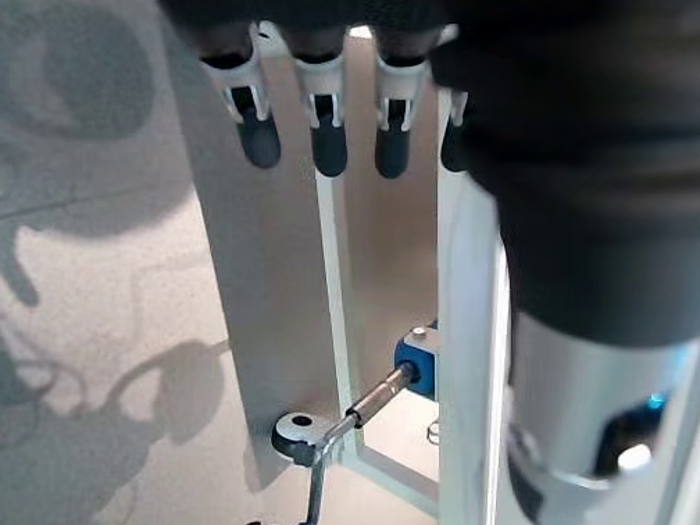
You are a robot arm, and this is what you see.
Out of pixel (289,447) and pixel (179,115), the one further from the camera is pixel (289,447).
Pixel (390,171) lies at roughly 18.9 centimeters from the camera.
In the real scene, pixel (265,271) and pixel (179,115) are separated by 27.9 centimeters, point to point.
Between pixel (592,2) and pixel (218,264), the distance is 71.0 centimeters.
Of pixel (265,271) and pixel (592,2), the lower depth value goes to pixel (592,2).
